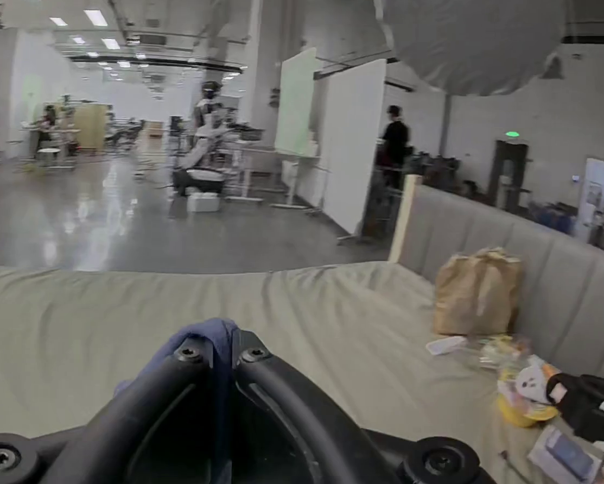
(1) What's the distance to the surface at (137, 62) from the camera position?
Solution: 211.1 in
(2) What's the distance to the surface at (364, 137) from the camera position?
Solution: 115.7 in
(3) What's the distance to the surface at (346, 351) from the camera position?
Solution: 29.4 in
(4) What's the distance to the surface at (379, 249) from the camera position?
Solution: 119.7 in
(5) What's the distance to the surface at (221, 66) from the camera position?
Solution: 240.2 in
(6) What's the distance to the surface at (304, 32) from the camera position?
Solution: 222.7 in
